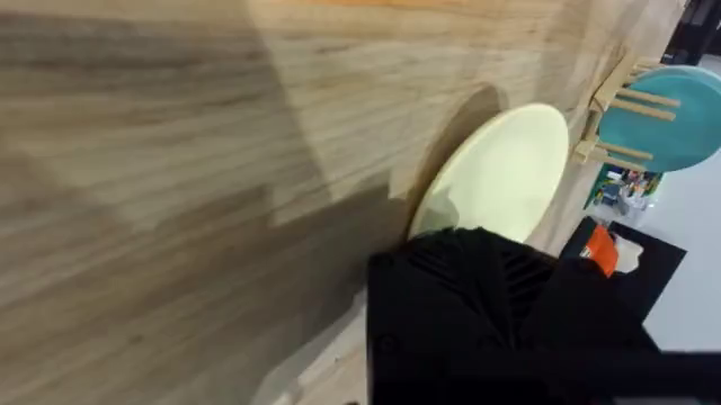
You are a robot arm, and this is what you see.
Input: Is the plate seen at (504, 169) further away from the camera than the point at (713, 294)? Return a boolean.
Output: false
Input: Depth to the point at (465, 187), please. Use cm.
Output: 18.9 cm
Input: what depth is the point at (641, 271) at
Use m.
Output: 2.225 m
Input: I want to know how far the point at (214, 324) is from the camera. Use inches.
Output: 4.5 in
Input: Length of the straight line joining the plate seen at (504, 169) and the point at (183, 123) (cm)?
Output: 15.7 cm
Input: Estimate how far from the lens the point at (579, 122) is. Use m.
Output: 0.425 m
